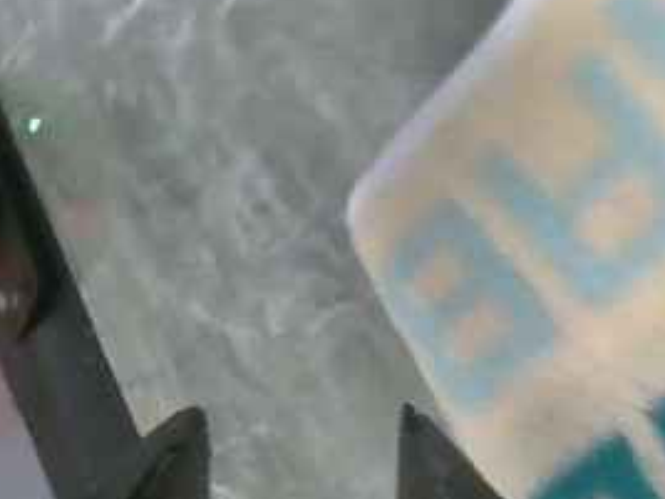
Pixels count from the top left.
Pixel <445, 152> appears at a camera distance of 8.3 inches.
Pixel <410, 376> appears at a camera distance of 10.6 inches.
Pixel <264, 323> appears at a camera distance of 12.9 inches.
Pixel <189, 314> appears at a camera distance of 14.5 inches.
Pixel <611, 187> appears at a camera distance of 7.2 inches.
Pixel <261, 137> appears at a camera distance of 12.2 inches.
